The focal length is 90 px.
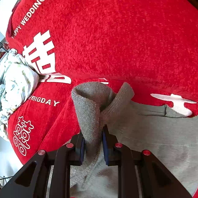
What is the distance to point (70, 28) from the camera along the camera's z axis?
0.214 m

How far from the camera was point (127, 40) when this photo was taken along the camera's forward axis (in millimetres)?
158

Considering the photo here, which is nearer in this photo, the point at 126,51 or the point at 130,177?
the point at 130,177

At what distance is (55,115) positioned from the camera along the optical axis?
0.340 meters

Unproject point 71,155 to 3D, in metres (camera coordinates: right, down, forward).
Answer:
(-0.023, 0.048, 0.068)

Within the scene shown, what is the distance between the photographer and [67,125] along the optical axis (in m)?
0.276

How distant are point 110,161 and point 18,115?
0.550m

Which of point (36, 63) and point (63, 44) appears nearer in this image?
point (63, 44)

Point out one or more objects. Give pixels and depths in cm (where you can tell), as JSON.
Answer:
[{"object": "crumpled white floral garment", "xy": [12, 94]}, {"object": "sock", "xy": [91, 103], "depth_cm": 9.5}]

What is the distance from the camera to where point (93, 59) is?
0.735ft

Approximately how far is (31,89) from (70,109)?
0.977ft

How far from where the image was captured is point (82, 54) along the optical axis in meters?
0.233

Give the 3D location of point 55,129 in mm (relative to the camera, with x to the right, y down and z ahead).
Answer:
(-153, 104, 290)

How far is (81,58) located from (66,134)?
0.741ft

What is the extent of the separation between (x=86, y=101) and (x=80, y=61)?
193mm

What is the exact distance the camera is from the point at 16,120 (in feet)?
1.179

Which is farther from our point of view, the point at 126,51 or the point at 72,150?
the point at 126,51

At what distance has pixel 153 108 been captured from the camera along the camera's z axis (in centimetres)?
21.6
